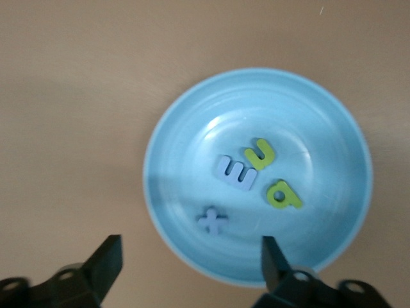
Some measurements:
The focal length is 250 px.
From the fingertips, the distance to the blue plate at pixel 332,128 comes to 0.157 m.
